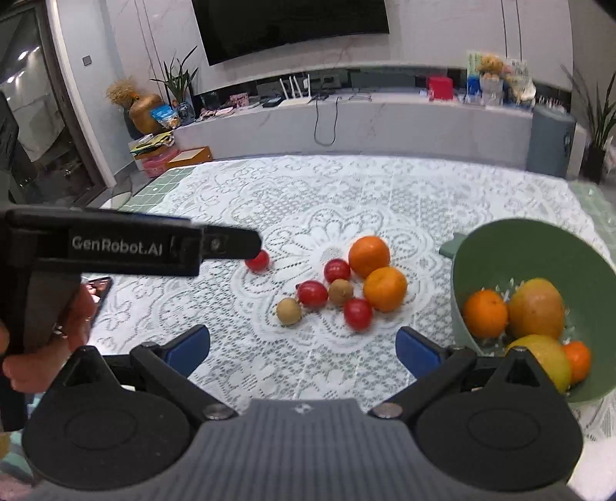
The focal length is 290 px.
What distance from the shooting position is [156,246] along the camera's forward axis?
0.094 metres

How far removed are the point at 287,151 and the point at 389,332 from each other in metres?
1.649

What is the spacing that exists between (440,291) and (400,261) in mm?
64

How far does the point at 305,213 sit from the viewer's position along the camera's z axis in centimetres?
44.6

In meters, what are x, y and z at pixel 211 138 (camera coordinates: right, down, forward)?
(-0.656, -0.856, 1.852)

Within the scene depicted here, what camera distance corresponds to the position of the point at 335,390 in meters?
0.234

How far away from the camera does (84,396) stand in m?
0.050

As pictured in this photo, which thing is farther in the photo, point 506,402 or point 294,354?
point 294,354

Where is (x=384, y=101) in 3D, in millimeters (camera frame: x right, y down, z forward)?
(433, -843, 1335)

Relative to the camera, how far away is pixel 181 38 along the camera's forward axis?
152.3 centimetres

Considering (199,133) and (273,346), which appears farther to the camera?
(199,133)

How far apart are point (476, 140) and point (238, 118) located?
1.438 metres

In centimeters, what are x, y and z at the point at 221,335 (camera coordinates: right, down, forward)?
(-9.0, 8.3, 30.0)

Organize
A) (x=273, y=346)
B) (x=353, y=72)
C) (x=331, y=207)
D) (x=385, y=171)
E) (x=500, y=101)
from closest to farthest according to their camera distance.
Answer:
(x=273, y=346) → (x=331, y=207) → (x=385, y=171) → (x=500, y=101) → (x=353, y=72)

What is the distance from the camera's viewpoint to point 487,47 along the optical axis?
3.416ft

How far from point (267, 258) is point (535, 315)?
0.305 meters

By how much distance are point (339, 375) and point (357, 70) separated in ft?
5.932

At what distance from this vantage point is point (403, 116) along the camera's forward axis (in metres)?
1.343

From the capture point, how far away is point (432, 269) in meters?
0.313

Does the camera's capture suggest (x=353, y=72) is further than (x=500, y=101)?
Yes

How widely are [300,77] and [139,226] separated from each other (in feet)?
6.136

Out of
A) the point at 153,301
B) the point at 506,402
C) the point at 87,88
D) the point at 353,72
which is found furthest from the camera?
the point at 87,88

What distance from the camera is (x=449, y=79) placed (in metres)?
1.218
